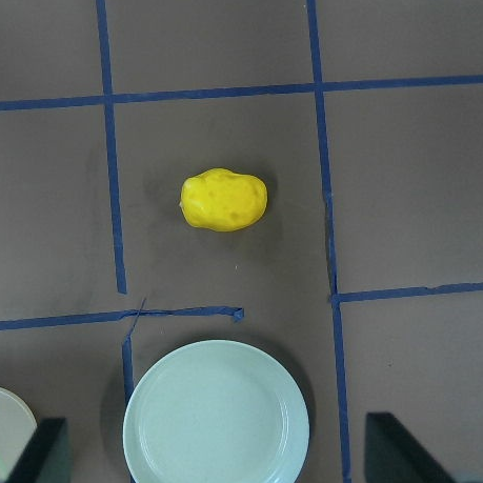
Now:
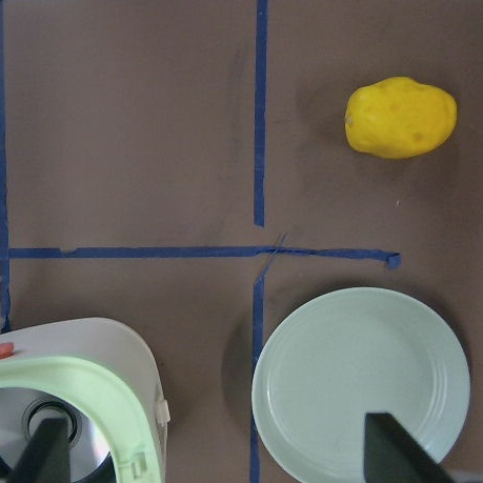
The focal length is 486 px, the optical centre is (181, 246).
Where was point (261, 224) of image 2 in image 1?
[124, 292]
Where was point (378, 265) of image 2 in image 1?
[225, 319]
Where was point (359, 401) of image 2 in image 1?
[221, 439]
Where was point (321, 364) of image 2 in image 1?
[184, 409]
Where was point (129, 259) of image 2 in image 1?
[11, 331]
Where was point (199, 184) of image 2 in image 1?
[68, 262]
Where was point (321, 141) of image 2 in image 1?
[168, 219]
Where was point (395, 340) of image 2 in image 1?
[244, 383]
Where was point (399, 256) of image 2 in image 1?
[242, 310]
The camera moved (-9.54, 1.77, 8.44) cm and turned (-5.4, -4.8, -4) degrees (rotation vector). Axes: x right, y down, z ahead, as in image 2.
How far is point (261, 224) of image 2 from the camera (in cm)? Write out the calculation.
Same point in image 1: (124, 292)
Lens distortion: small
Without the rotation = (124, 292) rotated by (5.4, 4.8, 4) degrees = (164, 243)
Disparity in x = 164 - 261 = -97 px
Pixels from centre = 164 - 181 = -17 px
Depth = (focal length × move right - pixels from centre × move ahead) / disparity = (486 × (-9.54) - (-17) × 8.44) / (-97) = (-4636.44 - (-143.48)) / (-97) = -4492.96 / (-97) = 46.3 cm
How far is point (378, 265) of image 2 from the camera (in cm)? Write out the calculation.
Same point in image 1: (225, 319)
Lens distortion: small
Without the rotation = (225, 319) rotated by (5.4, 4.8, 4) degrees = (262, 278)
Disparity in x = 262 - 378 = -116 px
Pixels from centre = 262 - 181 = 81 px
Depth = (focal length × move right - pixels from centre × move ahead) / disparity = (486 × (-9.54) - 81 × 8.44) / (-116) = (-4636.44 - 683.64) / (-116) = -5320.08 / (-116) = 45.9 cm
